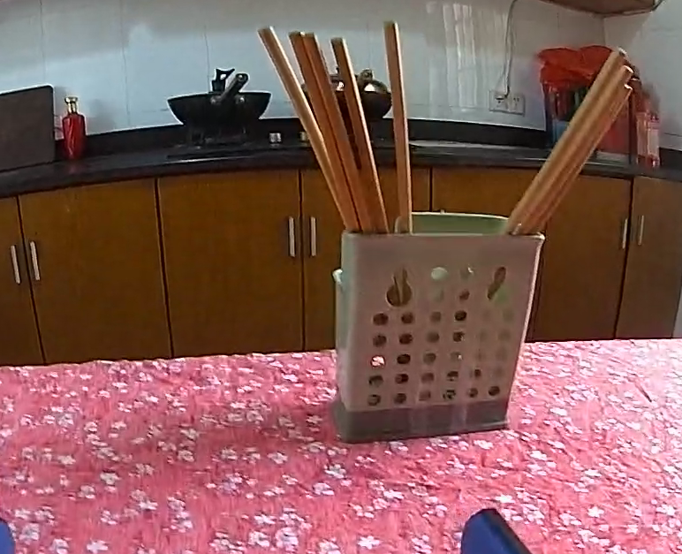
Query: Which is the far one, the spot at (x=464, y=487) or the spot at (x=160, y=392)?
Result: the spot at (x=160, y=392)
Query: Estimate how far from the lens the spot at (x=578, y=420) is.
Result: 39.3 cm
Query: The spot at (x=160, y=392) to the spot at (x=110, y=220), how far?
Result: 105.2 cm
Query: Depth to the spot at (x=73, y=67), please.
Result: 168.5 cm
Query: Measure the spot at (x=176, y=26) to the spot at (x=578, y=420), straight line.
Result: 184.9 cm
